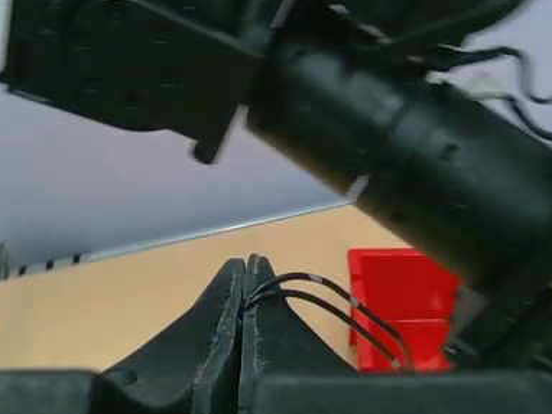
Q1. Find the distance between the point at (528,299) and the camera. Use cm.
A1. 17.6 cm from the camera.

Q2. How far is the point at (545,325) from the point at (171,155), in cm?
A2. roughly 49.5 cm

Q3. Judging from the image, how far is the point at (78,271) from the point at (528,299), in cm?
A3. It's about 50.6 cm.

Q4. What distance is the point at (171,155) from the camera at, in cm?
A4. Roughly 62.5 cm.

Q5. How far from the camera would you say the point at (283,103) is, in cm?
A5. Its depth is about 19.1 cm.

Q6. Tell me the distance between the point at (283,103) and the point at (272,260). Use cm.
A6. They're about 41.1 cm apart.

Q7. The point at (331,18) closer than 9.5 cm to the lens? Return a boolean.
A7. False

